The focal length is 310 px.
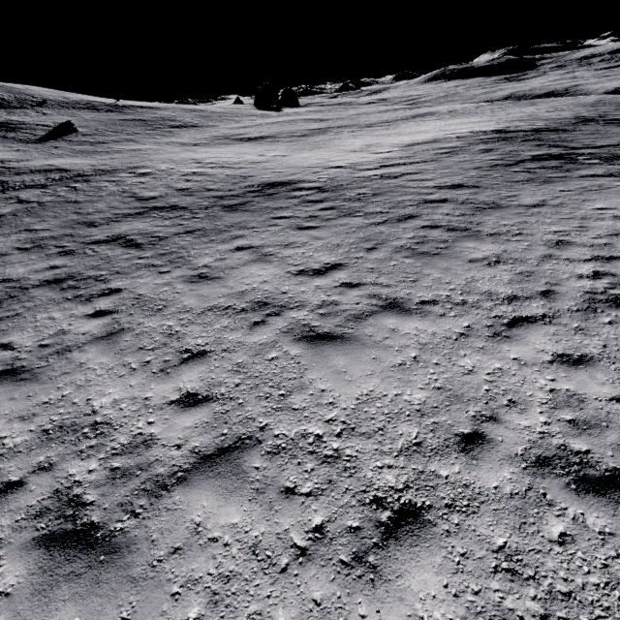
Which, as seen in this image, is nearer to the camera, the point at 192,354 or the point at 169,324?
the point at 192,354

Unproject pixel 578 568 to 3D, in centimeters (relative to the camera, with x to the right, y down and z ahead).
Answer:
(239, 230, 276)

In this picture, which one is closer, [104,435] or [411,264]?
[104,435]

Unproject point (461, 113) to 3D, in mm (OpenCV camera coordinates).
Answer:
(17759, -22979, 36312)

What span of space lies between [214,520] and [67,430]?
9.33 feet

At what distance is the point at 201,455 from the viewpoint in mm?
4012

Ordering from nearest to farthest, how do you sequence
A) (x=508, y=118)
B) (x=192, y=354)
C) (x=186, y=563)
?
1. (x=186, y=563)
2. (x=192, y=354)
3. (x=508, y=118)

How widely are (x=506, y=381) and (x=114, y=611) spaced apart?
521cm

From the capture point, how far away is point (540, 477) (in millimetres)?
3398

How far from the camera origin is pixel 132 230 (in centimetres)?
1190

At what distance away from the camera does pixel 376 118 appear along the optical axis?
140 ft

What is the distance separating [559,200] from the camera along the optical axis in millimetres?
10523

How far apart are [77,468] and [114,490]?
75 cm

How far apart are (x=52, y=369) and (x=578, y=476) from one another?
26.5ft

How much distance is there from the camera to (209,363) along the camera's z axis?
543cm

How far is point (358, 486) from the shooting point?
3506mm

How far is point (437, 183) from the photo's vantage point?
1334 cm

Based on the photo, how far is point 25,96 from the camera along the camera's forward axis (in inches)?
1938

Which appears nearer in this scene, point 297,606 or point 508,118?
point 297,606

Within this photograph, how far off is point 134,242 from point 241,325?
7.07 m

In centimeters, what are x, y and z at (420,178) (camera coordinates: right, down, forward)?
(511, -604, 1427)

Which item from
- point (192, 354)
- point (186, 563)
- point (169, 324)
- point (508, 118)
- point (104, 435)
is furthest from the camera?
point (508, 118)

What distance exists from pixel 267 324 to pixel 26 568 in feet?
14.3
